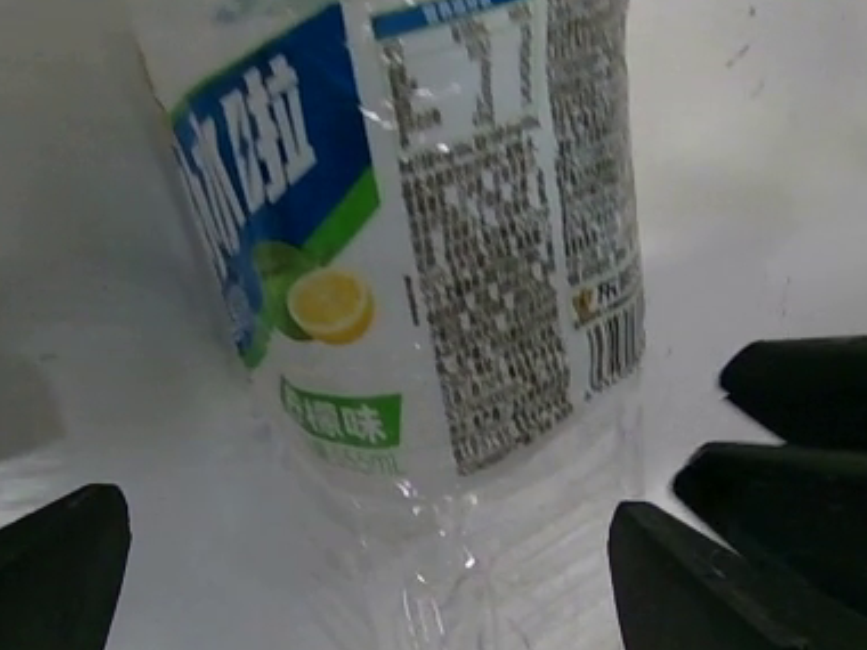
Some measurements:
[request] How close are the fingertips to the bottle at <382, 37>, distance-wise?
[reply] Approximately 7.6 centimetres.
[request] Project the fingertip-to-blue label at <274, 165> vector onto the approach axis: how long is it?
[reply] Approximately 1.3 centimetres.
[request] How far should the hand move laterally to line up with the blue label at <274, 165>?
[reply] Left 1.0 centimetres.
